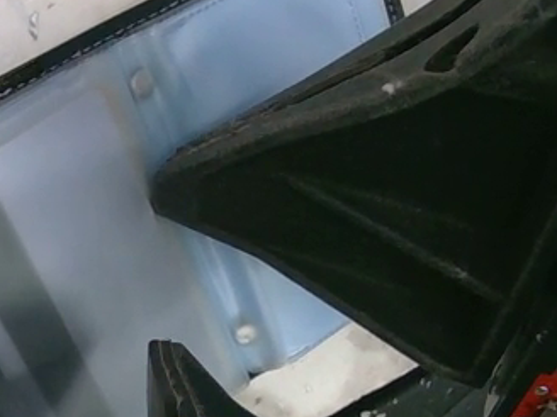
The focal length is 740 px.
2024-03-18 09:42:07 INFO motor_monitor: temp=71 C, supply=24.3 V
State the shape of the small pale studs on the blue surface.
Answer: Round
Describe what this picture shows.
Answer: A large black tapered gripper finger reaches over a translucent blue plastic pouch with dark stitched edging, lying on a pale, worn surface.
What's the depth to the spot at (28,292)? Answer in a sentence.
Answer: From where the picture was taken, the spot at (28,292) is about 148 millimetres away.
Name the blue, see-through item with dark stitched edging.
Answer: A plastic pouch
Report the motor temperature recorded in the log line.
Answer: 71 C
